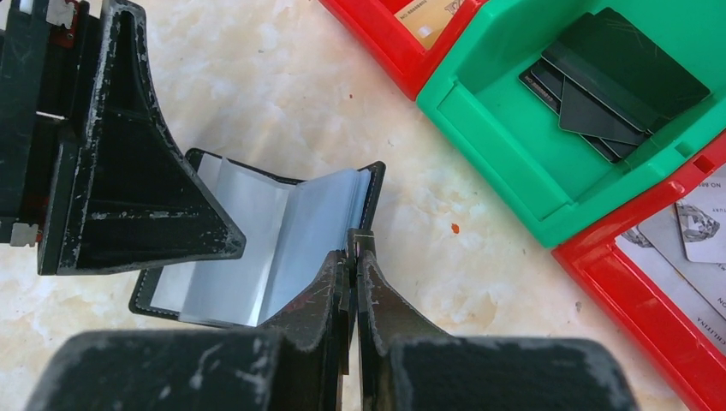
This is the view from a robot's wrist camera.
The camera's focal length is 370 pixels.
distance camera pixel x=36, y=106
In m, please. Approximately 0.125 meters.
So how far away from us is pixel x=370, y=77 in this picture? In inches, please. Its depth is about 10.9 inches.
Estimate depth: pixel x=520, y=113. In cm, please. That's 25.8 centimeters.
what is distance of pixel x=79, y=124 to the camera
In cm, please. Somewhere near 13.4 centimeters.
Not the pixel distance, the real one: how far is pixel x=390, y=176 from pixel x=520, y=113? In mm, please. Roughly 102 millimeters.
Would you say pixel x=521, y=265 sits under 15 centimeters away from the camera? no
